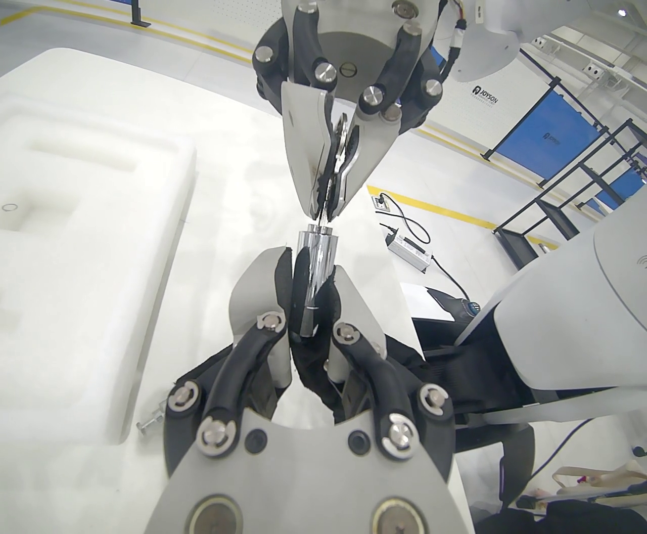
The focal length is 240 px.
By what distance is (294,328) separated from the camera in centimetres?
11.1

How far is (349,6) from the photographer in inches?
3.61

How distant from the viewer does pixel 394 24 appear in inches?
3.66

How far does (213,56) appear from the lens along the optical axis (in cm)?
208.1

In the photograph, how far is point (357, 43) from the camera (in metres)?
0.098

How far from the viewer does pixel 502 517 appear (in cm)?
38.7

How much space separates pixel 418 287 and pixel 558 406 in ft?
1.523

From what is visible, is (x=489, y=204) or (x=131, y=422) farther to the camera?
(x=489, y=204)

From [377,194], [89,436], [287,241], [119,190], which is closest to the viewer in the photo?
[89,436]

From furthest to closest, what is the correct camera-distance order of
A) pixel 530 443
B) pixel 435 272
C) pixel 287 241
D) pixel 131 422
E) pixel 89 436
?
pixel 435 272 > pixel 530 443 > pixel 287 241 > pixel 131 422 > pixel 89 436

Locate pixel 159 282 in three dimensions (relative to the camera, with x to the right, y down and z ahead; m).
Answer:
(-0.129, 0.010, 0.205)

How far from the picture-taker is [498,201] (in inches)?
98.28

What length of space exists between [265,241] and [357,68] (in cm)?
21.1

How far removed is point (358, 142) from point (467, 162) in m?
3.572

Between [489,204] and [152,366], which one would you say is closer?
[152,366]

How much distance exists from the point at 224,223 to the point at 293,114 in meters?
0.217

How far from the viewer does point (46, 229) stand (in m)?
0.172

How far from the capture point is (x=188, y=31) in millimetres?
2120

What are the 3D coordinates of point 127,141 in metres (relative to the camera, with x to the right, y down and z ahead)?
(-0.195, -0.140, 0.248)

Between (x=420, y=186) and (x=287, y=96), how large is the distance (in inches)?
88.48

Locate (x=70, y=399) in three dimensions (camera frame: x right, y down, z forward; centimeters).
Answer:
(-13.1, 7.0, 12.1)

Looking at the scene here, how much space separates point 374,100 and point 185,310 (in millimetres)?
209

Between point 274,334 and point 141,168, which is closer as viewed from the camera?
point 274,334
